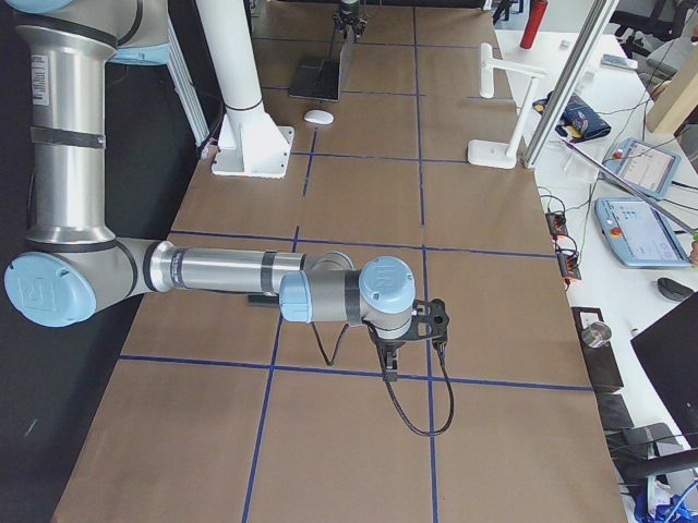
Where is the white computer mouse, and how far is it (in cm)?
(317, 117), 157.8 cm
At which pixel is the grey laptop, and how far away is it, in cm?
(319, 80), 174.7 cm
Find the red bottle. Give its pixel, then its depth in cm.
(534, 16), 200.2 cm
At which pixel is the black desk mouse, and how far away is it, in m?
(675, 291), 1.246 m
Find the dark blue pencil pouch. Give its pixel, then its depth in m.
(579, 120), 1.720 m
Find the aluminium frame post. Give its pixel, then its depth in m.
(597, 19), 1.021 m
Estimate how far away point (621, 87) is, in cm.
192.5
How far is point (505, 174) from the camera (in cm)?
142.1
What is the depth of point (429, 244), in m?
1.25
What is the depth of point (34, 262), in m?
0.55
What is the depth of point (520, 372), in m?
1.02
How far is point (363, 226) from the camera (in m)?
1.29
